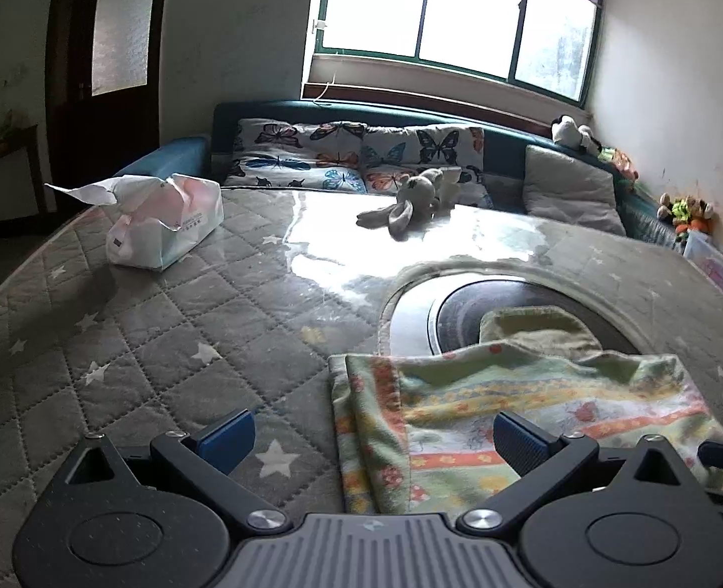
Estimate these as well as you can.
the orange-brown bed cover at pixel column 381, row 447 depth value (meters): no orange-brown bed cover in this image
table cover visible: Y
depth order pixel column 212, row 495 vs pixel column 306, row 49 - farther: pixel column 306, row 49
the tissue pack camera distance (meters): 0.322
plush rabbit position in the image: column 413, row 201
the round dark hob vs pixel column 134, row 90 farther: pixel column 134, row 90
